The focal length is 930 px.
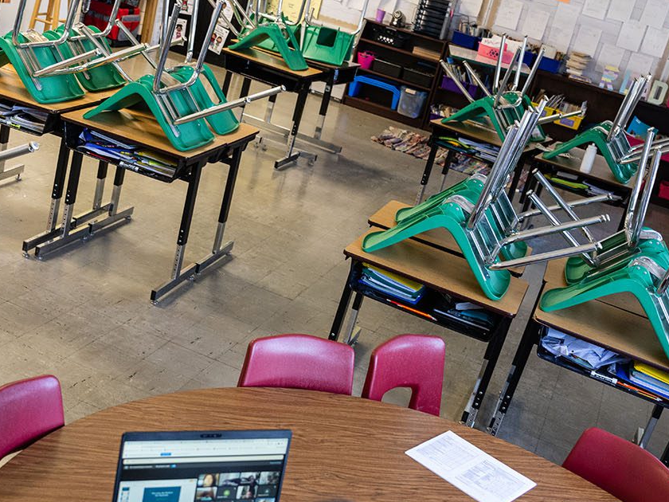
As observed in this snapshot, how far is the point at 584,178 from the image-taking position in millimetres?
6804

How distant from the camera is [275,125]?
8684 millimetres

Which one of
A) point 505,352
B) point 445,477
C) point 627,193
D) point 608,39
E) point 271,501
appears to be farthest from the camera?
point 608,39

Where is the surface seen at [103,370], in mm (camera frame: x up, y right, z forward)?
(-534, -1032, 4087)

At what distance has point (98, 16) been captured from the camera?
9.82 meters

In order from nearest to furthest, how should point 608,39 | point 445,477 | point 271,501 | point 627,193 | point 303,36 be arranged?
point 271,501, point 445,477, point 627,193, point 303,36, point 608,39

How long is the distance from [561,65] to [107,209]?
5872 mm

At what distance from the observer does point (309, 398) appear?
267cm

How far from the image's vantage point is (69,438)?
7.21ft

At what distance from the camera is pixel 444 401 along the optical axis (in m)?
4.64

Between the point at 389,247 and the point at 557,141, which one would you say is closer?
the point at 389,247

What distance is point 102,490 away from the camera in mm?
2037

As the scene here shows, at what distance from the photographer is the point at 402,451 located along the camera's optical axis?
2.55m

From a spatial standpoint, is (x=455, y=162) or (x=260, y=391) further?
(x=455, y=162)

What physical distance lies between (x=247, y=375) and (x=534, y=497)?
2.84 ft

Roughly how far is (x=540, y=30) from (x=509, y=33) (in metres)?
0.33

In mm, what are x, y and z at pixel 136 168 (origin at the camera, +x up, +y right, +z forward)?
(424, -1020, 4738)

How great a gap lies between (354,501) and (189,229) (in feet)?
10.4

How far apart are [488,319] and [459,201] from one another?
51cm

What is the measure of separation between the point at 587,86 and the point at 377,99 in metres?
2.28

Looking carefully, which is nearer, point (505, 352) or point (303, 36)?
point (505, 352)

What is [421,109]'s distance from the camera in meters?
10.3

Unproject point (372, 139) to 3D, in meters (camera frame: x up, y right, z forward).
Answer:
(1.12, 0.38, 9.41)
